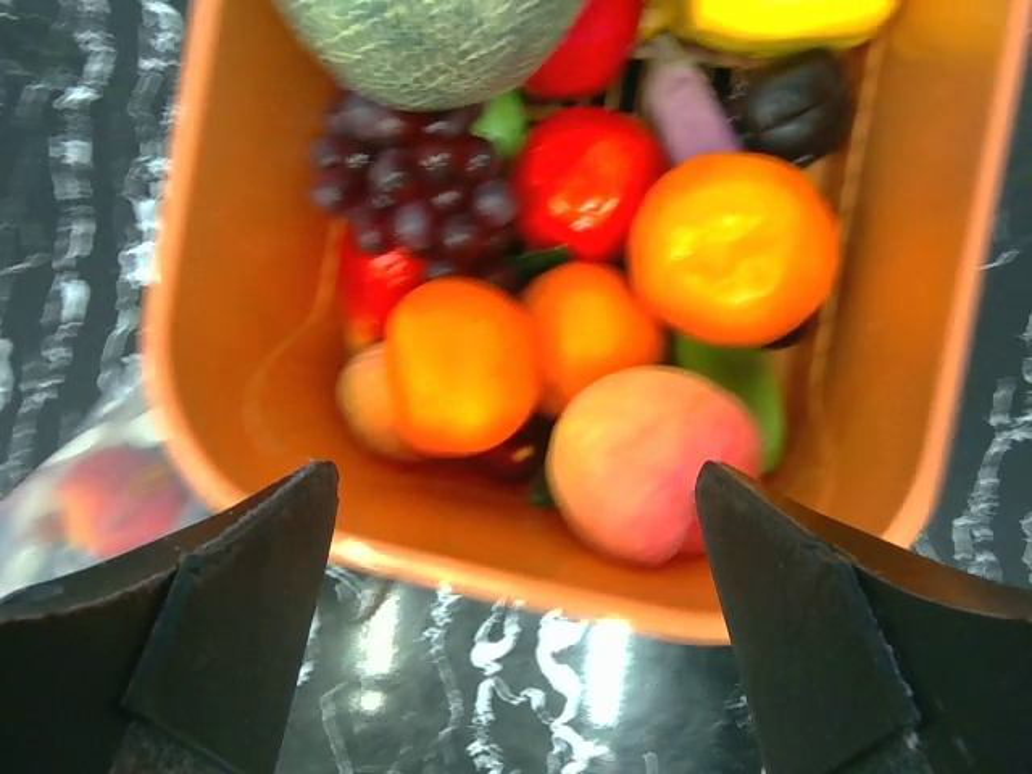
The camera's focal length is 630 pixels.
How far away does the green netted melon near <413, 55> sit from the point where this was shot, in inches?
About 8.0 in.
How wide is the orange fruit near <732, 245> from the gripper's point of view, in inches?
About 3.3 in.
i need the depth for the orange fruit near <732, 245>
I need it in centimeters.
About 24.1 cm.
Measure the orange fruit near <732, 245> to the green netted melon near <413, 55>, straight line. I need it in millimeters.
About 133 mm.
